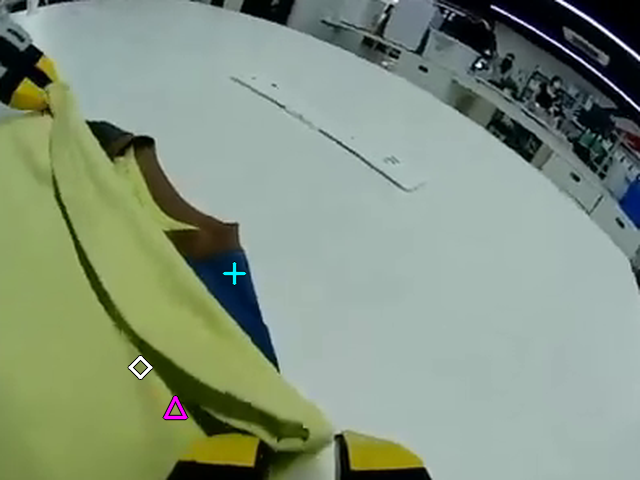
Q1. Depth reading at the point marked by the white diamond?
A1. 11.8 cm.

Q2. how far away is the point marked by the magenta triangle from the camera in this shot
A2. 11.3 cm.

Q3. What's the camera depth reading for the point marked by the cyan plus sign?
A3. 16.7 cm.

